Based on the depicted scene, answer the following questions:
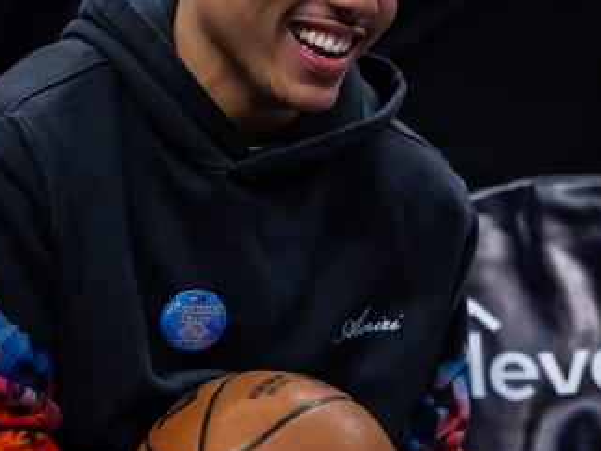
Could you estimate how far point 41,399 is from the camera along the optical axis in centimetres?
605

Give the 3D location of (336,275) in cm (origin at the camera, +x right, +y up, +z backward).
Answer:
(6, -8, -654)

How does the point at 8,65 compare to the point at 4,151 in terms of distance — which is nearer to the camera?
the point at 4,151

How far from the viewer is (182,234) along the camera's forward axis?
6294mm

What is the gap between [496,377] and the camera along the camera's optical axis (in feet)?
24.7

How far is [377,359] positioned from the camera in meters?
6.56

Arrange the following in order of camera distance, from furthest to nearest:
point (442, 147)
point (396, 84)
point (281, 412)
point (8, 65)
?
1. point (8, 65)
2. point (442, 147)
3. point (396, 84)
4. point (281, 412)

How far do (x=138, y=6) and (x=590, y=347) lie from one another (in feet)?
4.75

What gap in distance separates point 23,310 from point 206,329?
361 mm

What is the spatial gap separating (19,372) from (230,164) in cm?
56

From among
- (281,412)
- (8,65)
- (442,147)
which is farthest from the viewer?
(8,65)

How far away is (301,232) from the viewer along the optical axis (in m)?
6.48

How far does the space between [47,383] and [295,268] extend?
0.50 m

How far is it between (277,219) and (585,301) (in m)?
1.38

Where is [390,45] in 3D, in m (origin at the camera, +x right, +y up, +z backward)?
(0.19, 0.38, -8.82)

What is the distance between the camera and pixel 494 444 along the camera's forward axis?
747cm

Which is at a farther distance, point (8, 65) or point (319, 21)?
point (8, 65)

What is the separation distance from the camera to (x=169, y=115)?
630cm

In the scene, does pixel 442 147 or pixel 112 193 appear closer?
pixel 112 193

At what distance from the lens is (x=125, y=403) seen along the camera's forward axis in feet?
20.3

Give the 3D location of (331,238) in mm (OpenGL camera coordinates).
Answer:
(48, -21, -6579)

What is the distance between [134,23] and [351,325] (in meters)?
0.59

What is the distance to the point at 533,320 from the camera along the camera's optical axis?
300 inches
